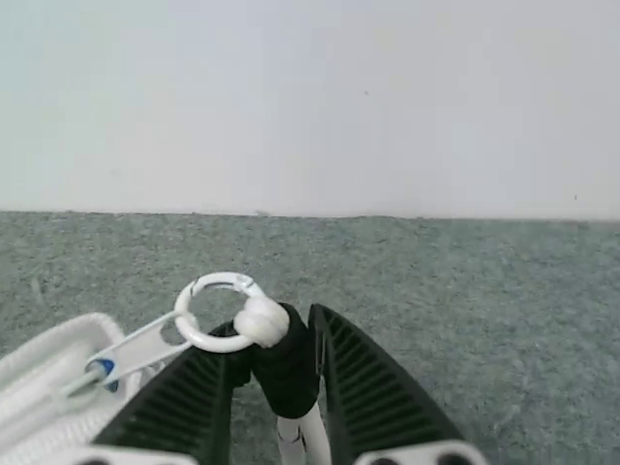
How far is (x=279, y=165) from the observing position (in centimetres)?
40.5

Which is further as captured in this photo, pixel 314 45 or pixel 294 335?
pixel 314 45

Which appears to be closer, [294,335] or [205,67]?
[294,335]

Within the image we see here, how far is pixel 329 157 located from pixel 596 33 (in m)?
0.227

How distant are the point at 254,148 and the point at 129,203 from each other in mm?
143

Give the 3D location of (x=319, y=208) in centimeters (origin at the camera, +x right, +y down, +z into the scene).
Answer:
(0.9, -2.3, 43.7)

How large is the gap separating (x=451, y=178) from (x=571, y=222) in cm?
11.8

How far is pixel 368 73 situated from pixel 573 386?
26.8 centimetres

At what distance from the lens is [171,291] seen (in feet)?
1.201

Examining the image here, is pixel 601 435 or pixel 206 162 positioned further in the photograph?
pixel 206 162

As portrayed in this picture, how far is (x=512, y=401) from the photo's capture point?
0.275m

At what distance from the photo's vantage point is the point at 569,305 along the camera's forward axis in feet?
1.103

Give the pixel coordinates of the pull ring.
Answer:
[217,312]

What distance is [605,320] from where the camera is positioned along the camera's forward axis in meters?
0.327

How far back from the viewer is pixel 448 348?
0.306 metres

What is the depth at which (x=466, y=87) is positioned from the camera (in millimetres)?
362

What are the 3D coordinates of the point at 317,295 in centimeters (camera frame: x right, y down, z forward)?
(0.6, 5.0, 35.0)

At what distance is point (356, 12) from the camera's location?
0.326 meters
